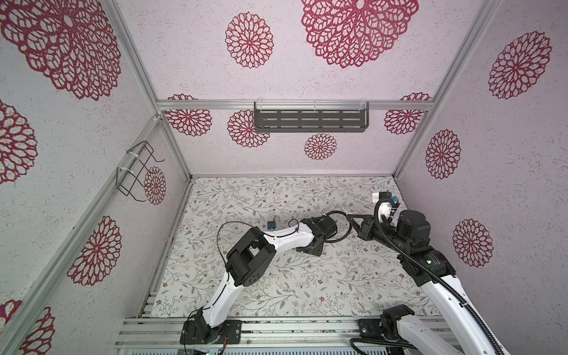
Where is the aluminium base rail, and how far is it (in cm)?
(290, 333), 76.7 cm
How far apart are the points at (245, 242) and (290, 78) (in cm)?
67.6
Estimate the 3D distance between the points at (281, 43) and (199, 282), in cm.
94.4
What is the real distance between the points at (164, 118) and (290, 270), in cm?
86.5
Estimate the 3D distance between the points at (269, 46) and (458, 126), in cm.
77.8
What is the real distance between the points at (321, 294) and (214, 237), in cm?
51.6
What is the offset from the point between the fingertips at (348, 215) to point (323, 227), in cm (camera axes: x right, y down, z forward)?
-6.9, 4.4, 5.9
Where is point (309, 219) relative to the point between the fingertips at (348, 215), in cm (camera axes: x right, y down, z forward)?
-12.2, 1.4, 2.1
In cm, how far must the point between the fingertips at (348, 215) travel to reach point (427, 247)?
23.0
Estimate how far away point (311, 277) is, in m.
0.875
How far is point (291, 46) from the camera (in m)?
0.795
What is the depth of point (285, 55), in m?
0.815
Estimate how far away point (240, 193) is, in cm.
116.3
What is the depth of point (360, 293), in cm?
83.6
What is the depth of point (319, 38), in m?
0.778
